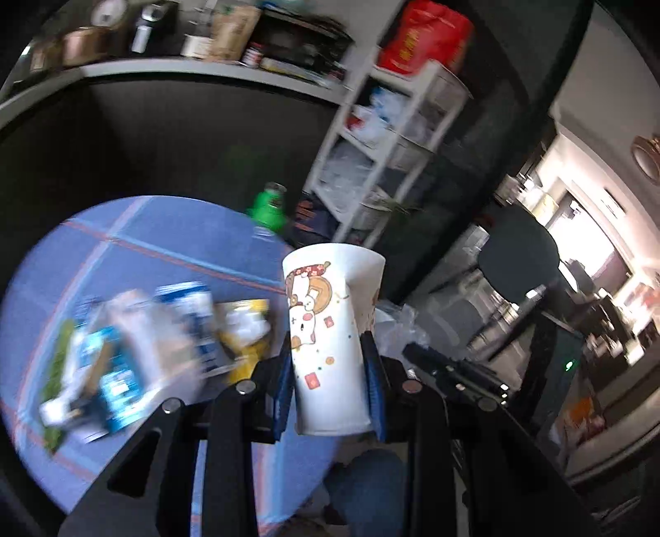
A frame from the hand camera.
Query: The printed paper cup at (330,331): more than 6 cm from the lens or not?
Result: yes
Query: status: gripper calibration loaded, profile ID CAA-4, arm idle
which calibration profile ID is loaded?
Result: The loaded profile ID is CAA-4.
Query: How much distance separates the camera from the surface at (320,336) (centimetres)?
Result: 10.2
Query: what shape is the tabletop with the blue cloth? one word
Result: Round
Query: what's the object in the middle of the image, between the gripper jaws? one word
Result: Cup
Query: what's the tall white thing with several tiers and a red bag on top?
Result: A storage shelf rack
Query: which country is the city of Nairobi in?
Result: Nairobi is in Kenya.
